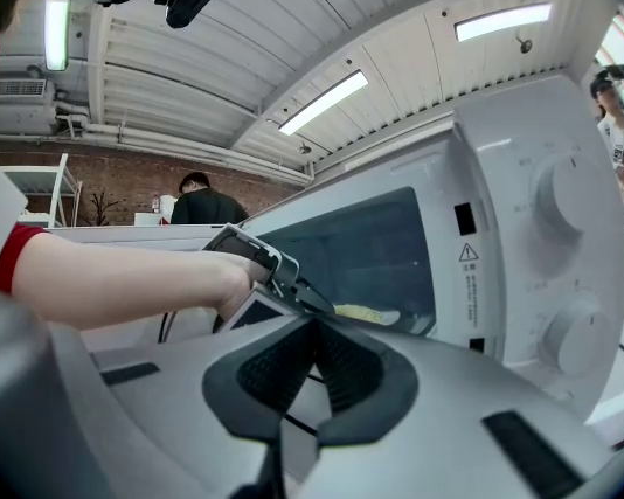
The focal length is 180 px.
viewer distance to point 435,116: 1.96 m
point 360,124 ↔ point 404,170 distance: 3.12 m
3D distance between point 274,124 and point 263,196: 1.30 m
